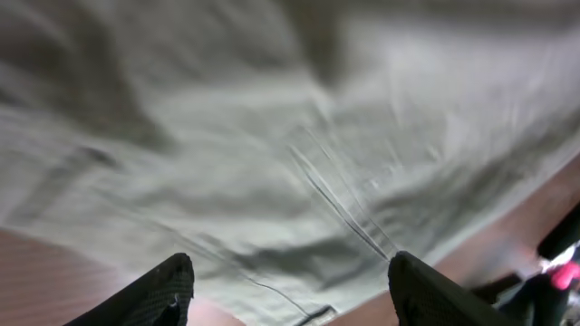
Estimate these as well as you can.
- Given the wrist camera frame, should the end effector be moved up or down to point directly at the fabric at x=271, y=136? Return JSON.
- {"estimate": "up"}
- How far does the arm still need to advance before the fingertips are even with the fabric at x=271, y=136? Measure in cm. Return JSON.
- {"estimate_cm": 6.6}
